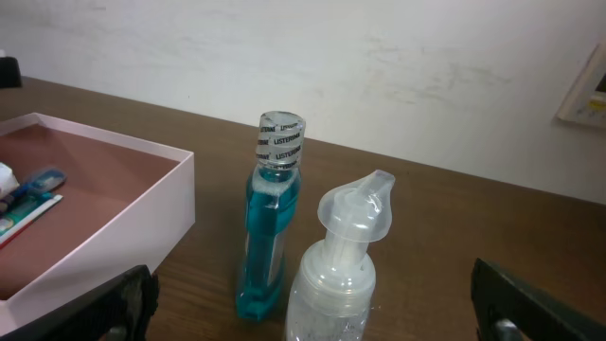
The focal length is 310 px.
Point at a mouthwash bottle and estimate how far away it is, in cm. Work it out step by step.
Pixel: (275, 179)
Endpoints: (246, 211), (291, 219)
Apparent size = √((291 - 246)² + (219 - 211)²) = 46 px
Real size ≈ 3.2 cm
Depth = focal length × real size / apparent size = 310 × 3.2 / 46 = 21.6 cm
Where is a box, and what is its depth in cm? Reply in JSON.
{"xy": [120, 219], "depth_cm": 22.0}
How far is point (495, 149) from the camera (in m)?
0.568
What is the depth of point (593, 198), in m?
0.577
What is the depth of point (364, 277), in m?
0.158
